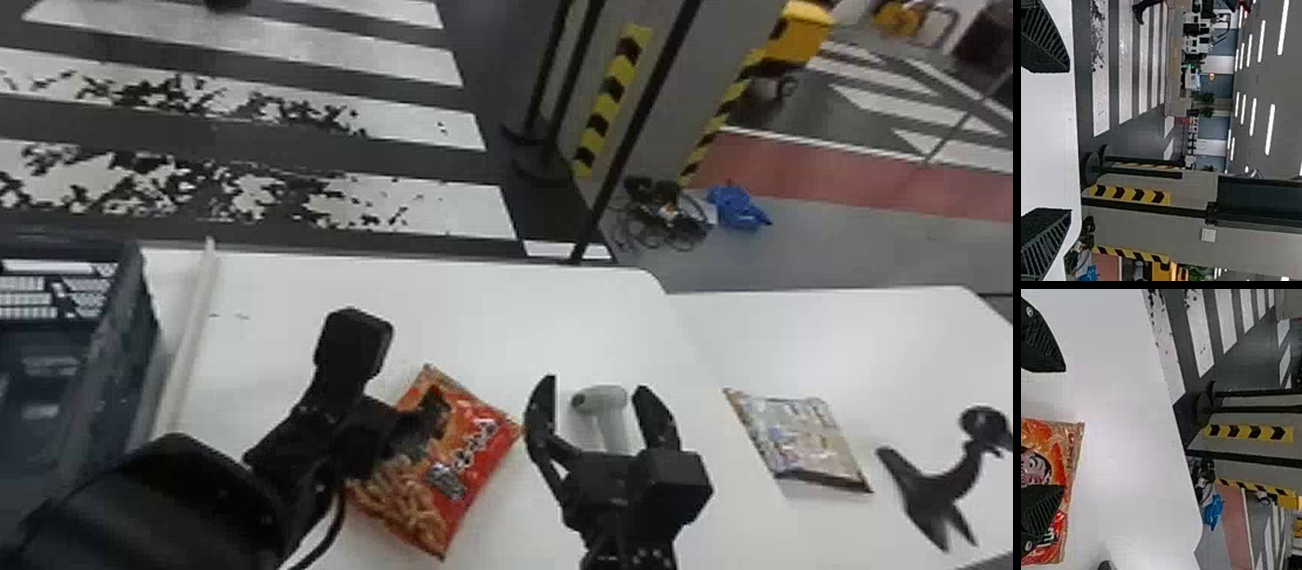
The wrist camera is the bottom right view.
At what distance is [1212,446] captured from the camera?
2603 millimetres

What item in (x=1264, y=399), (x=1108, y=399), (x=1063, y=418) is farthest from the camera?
(x=1264, y=399)

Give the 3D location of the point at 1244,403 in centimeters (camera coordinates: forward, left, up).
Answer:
(305.8, -98.1, 31.5)

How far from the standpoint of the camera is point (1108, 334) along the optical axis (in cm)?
39.1

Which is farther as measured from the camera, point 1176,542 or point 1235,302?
point 1235,302

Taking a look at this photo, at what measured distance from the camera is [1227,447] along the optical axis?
8.256 feet

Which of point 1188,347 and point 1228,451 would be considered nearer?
point 1188,347

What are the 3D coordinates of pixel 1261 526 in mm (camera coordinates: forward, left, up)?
(5387, -2098, -2034)

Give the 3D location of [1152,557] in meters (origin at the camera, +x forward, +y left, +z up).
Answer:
(0.524, 0.019, -0.266)

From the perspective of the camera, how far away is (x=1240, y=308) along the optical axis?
3415 mm

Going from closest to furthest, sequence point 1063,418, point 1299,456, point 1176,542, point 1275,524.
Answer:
point 1063,418 < point 1176,542 < point 1299,456 < point 1275,524

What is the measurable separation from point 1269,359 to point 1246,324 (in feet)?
6.04

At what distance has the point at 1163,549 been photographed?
0.56 metres

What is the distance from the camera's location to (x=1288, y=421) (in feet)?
7.41

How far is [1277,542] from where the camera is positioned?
284.43 inches

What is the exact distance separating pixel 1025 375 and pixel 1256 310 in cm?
458.9

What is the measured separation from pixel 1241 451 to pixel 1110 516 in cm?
220.5

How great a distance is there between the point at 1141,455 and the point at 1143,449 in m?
0.01

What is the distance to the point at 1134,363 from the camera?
44.6 centimetres

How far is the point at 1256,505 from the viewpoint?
4.90m

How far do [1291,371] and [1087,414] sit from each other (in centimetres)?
920.0

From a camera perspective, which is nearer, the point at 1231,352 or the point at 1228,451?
the point at 1228,451

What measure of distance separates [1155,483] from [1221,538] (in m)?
3.13
